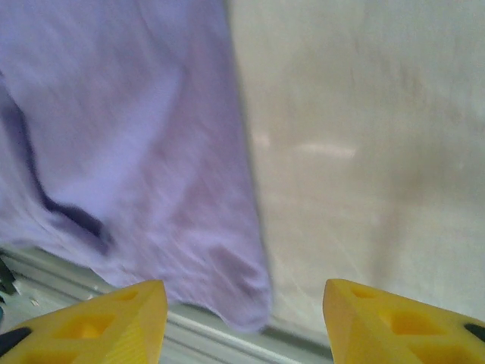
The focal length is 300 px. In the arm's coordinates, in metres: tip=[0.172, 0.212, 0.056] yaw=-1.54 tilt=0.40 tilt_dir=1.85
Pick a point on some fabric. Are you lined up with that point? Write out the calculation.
Fabric: pixel (125, 177)
Going straight down, the gripper lands at: (284, 208)
Error right in the picture: about -0.083 m
Error up in the picture: about 0.001 m
Picture right, in the arm's axes = (cos(yaw), sin(yaw)) = (cos(-1.54), sin(-1.54)) = (0.031, -1.000)
Picture up, in the arm's axes = (-sin(yaw), cos(yaw)) = (1.000, 0.031)
Move = error right * picture right + error up * picture up = -0.083 * (0.031, -1.000) + 0.001 * (1.000, 0.031) = (-0.002, 0.083) m
Target = tip + move = (0.172, 0.212) + (-0.002, 0.083) = (0.170, 0.295) m
Distance to move = sqrt((-0.002)^2 + 0.083^2) = 0.083 m
Lined up (within 0.02 m)? 0.083 >= 0.02, so no
